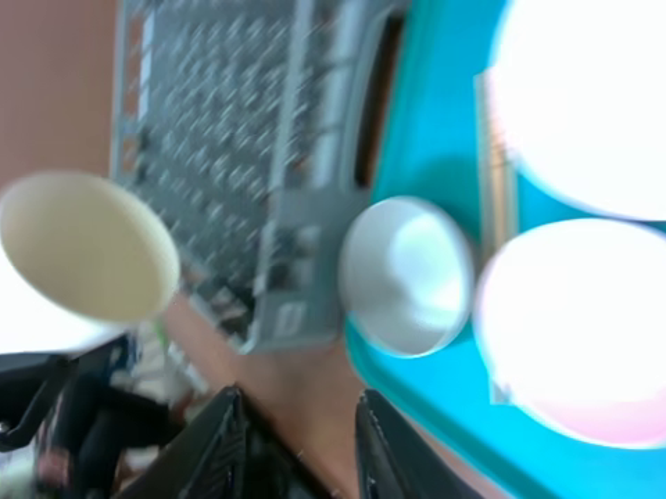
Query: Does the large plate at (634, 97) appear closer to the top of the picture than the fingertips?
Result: yes
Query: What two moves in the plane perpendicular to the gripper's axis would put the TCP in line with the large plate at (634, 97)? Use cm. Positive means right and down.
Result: [18.9, -4.4]
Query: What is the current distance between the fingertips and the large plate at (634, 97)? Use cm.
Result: 27.4
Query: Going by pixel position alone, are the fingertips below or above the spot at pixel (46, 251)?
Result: below
